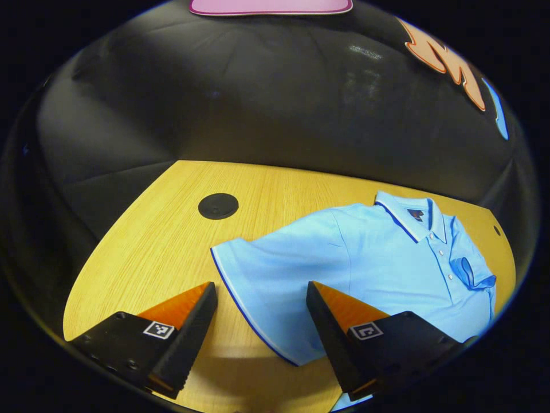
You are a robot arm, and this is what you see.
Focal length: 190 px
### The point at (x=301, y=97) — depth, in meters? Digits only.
0.224

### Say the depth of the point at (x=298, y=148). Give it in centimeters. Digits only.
28.4

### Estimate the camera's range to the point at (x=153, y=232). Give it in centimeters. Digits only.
17.9

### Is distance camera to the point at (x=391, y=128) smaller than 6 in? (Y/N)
N

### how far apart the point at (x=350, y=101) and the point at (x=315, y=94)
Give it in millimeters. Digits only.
54

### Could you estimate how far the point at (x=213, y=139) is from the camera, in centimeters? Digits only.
27.8

